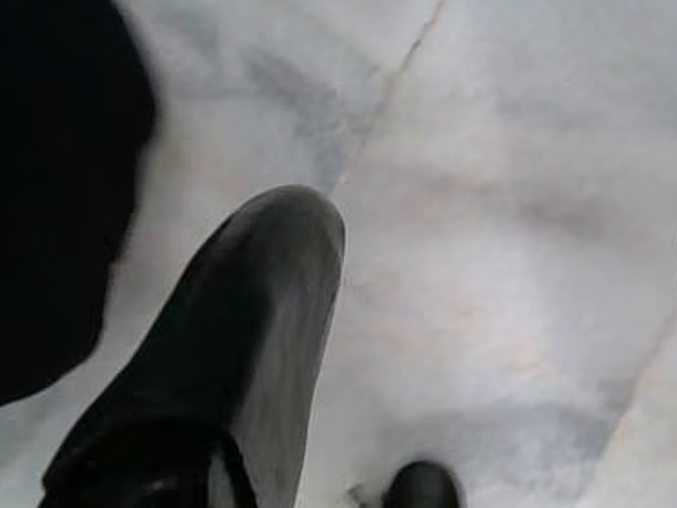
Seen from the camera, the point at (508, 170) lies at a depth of 63.0 cm.
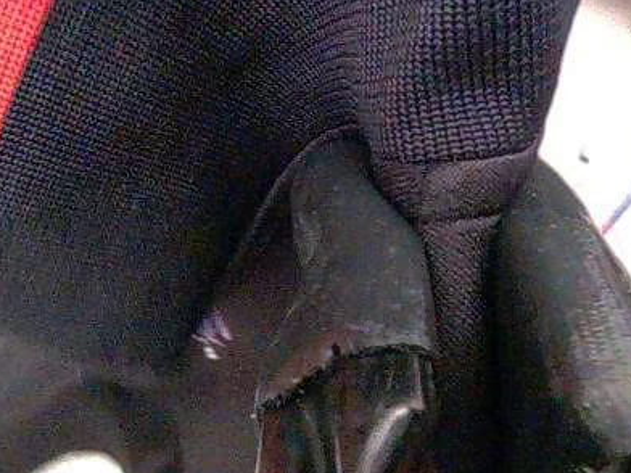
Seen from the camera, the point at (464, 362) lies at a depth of 6.9 cm.
